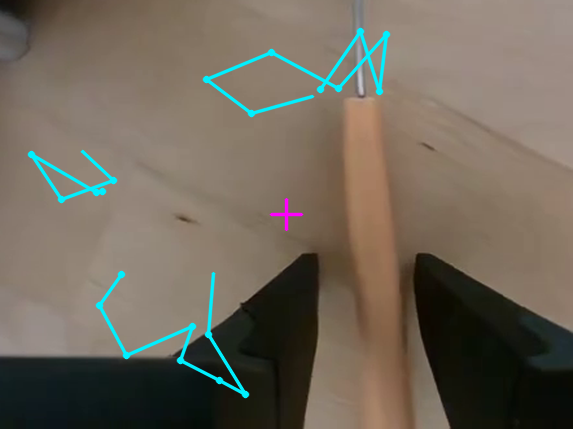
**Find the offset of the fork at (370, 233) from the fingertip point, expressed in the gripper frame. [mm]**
Right 1 millimetre / up 16 millimetres / back 10 millimetres.

